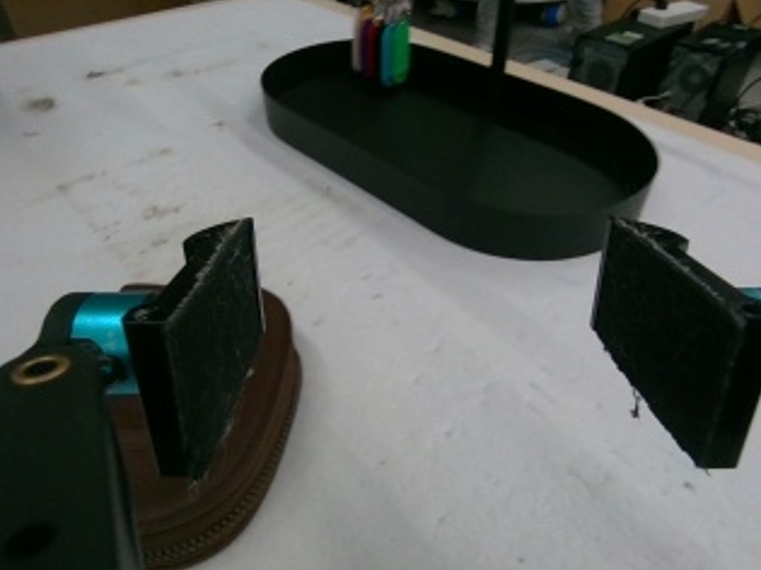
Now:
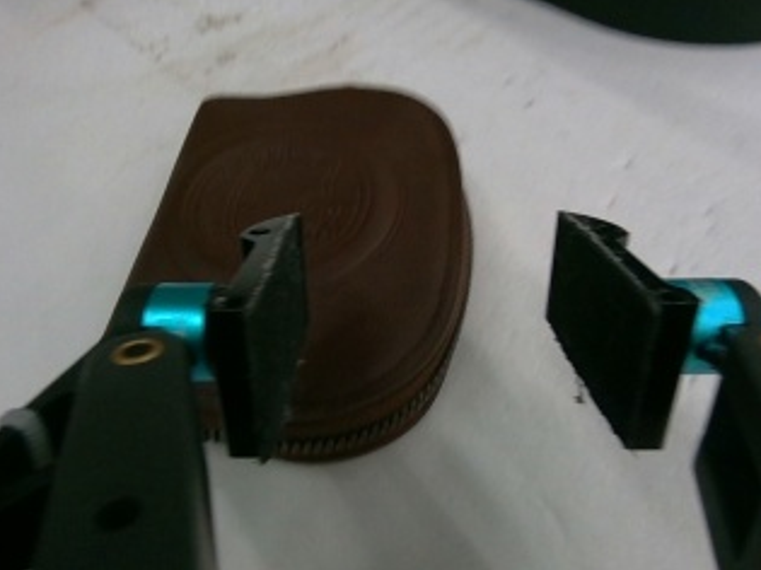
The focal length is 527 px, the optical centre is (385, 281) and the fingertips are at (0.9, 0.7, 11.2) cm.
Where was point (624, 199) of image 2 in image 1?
[427, 375]
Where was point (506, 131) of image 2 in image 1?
[353, 317]
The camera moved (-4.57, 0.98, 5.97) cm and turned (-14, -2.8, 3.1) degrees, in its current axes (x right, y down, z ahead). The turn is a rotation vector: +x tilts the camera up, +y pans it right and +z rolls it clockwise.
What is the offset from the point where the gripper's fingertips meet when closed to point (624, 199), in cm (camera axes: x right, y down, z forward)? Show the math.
Same point in image 1: (427, 375)
Lens distortion: small
With the camera's turn undone = (427, 375) rotated by (14, 2.8, -3.1) degrees = (454, 242)
Parallax in x = 454 - 624 = -170 px
Pixels from centre = 454 - 385 = 69 px
Depth = (focal length * move right - pixels from centre * move ahead) / parallax = (527 * (-4.57) - 69 * 5.97) / (-170) = (-2408.39 - 411.93) / (-170) = -2820.32 / (-170) = 16.6 cm
Right of the camera = (x - centre x) * depth / focal length = (624 - 385) * 16.6 / 527 = 7.5 cm
Down from the camera = (y - centre y) * depth / focal length = (199 - 281) * 16.6 / 527 = -2.6 cm
From the fingertips = (right, down, depth) - fingertips = (7.5, -2.6, 16.6) - (0.9, 0.7, 11.2) = (6.6, -3.3, 5.4) cm
Between the fingers? no
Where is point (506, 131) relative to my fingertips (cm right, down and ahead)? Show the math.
Same point in image 1: (353, 317)
Lens distortion: small
With the camera's turn undone = (353, 317) rotated by (14, 2.8, -3.1) degrees = (377, 188)
Parallax in x = 377 - 506 = -129 px
Pixels from centre = 377 - 385 = -8 px
Depth = (focal length * move right - pixels from centre * move ahead) / parallax = (527 * (-4.57) - (-8) * 5.97) / (-129) = (-2408.39 - (-47.76)) / (-129) = -2360.63 / (-129) = 18.3 cm
Right of the camera = (x - centre x) * depth / focal length = (506 - 385) * 18.3 / 527 = 4.2 cm
Down from the camera = (y - centre y) * depth / focal length = (131 - 281) * 18.3 / 527 = -5.2 cm
From the fingertips = (right, down, depth) - fingertips = (4.2, -5.2, 18.3) - (0.9, 0.7, 11.2) = (3.3, -5.9, 7.1) cm
Between the fingers? no
